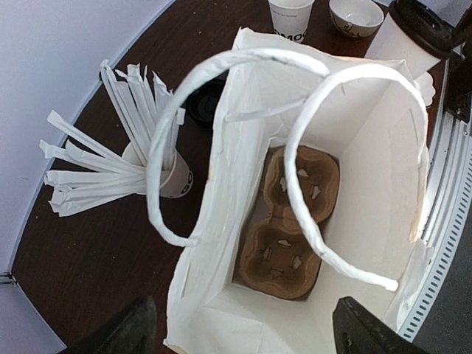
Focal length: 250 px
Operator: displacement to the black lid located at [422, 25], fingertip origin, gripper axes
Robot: To bring the fingertips to the black lid located at [422, 25], the gripper must move 17.1 cm right, 16.0 cm up and 15.0 cm forward.
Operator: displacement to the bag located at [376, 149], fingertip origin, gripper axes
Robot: To bring the fingertips to the bag located at [376, 149], the gripper must move 11.7 cm right, 3.4 cm up and 13.1 cm forward.
